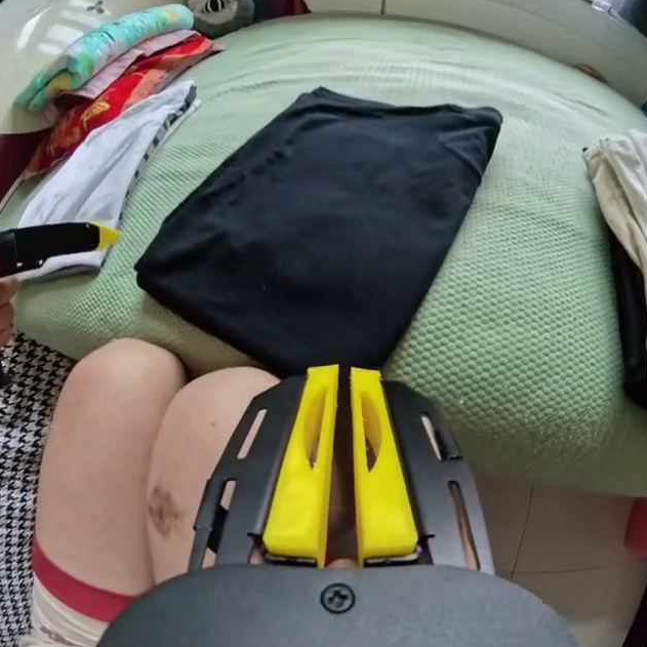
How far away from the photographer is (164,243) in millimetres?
255

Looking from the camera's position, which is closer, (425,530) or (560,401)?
(425,530)

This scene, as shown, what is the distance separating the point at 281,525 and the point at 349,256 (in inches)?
7.92

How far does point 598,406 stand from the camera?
0.505ft

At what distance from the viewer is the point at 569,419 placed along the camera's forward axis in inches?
6.30

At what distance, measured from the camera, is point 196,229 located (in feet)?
0.844

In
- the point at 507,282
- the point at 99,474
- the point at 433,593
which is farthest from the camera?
the point at 507,282

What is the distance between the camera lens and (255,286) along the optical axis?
22.9 centimetres

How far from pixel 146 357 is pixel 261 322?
4.17 inches

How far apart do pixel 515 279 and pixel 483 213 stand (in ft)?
0.253

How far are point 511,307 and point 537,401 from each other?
75 millimetres

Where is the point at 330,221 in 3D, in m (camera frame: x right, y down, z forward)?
(0.005, -0.089, 0.247)

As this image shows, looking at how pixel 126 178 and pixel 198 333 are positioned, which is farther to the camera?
pixel 126 178

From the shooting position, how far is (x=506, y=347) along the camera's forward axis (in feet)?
0.605

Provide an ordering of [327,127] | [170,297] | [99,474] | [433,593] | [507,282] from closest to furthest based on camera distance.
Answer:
[433,593] → [99,474] → [507,282] → [170,297] → [327,127]

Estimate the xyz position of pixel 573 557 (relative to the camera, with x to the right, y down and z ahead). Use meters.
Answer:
(0.615, 0.540, 0.361)

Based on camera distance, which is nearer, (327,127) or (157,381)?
(157,381)

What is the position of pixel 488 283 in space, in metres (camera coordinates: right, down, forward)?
(0.129, -0.036, 0.205)

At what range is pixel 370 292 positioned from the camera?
8.29 inches

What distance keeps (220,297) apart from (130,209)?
23.1 centimetres

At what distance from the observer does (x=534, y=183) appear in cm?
24.8

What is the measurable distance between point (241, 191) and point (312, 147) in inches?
3.80

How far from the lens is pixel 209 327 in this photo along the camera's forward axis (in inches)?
9.00
